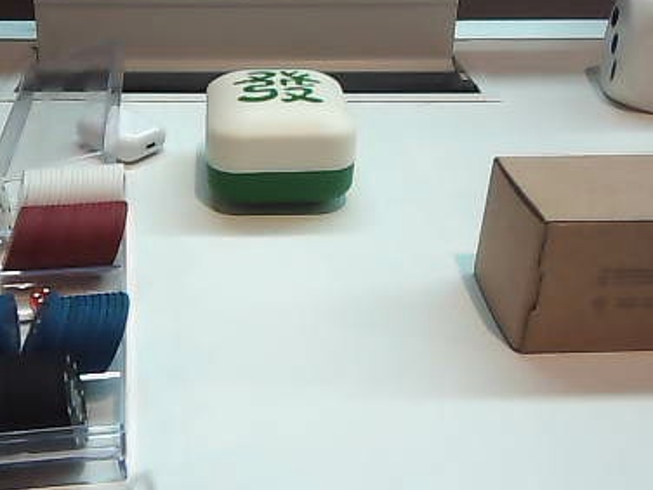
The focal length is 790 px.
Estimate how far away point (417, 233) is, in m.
0.441
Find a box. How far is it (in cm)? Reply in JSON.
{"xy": [631, 251], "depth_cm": 32.8}
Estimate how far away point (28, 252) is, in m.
0.378
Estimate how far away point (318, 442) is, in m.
0.307
